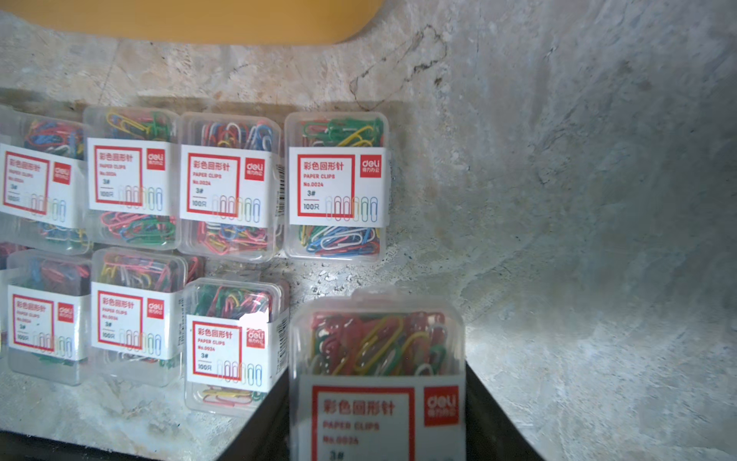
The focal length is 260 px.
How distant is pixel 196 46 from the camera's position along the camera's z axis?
154 millimetres

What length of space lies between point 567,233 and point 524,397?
92 mm

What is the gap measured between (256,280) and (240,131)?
8.3cm

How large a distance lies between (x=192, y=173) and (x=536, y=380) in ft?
0.72

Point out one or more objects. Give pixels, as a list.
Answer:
- paper-clip box [379, 343]

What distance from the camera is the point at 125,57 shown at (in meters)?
0.16

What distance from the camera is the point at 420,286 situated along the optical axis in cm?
15.4

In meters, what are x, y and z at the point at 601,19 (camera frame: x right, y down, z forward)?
(0.119, -0.102, 0.135)

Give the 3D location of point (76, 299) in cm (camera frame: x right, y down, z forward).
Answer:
(-16.7, 3.7, 14.5)

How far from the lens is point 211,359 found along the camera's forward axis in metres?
0.14

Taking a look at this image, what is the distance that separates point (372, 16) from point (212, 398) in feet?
0.72

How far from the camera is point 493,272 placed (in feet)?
0.49

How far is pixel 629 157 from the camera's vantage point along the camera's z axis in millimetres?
139

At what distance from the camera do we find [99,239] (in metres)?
0.14

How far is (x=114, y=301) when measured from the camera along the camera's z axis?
0.472ft
